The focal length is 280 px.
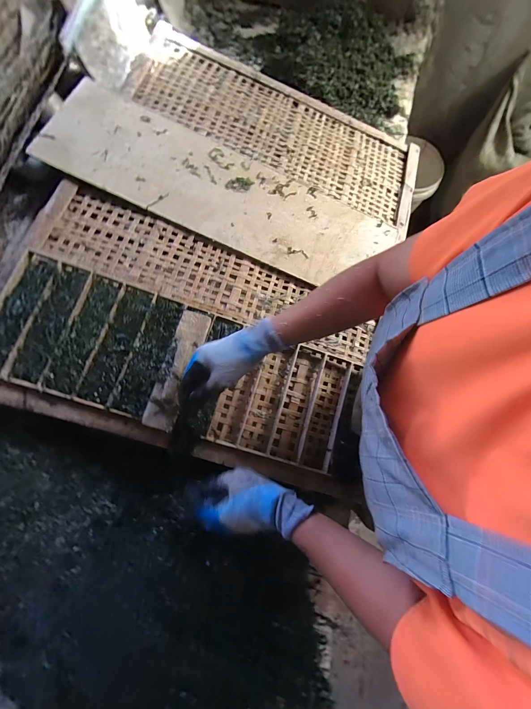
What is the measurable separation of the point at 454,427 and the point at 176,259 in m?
0.562

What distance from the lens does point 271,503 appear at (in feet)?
1.212

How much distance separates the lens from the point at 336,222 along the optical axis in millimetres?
661

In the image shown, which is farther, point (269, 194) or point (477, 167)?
point (477, 167)

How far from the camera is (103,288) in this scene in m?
0.530

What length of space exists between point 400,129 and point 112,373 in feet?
3.616

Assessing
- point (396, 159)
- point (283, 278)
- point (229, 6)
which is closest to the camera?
point (283, 278)

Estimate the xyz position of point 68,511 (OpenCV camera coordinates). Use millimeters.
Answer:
(-355, 282, 502)

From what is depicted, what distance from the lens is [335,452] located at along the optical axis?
1.594 ft

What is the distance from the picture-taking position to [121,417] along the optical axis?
0.498 m

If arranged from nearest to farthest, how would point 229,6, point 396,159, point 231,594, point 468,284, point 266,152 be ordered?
1. point 468,284
2. point 231,594
3. point 266,152
4. point 396,159
5. point 229,6

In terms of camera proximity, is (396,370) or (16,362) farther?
(16,362)

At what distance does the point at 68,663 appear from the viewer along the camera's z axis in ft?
1.261

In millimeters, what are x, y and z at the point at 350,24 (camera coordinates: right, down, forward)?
(260, -1004, 848)

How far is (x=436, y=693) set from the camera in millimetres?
196

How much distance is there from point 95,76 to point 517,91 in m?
1.519

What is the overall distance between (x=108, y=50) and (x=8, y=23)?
181 millimetres

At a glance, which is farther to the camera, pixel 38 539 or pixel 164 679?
pixel 38 539

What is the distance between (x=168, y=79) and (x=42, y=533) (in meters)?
1.012

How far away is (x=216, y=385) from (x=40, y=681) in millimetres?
468

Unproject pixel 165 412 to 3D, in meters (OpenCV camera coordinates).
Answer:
(-0.177, 0.103, 0.495)

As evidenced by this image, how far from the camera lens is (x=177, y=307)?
0.537 metres

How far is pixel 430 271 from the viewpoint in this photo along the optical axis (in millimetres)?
259
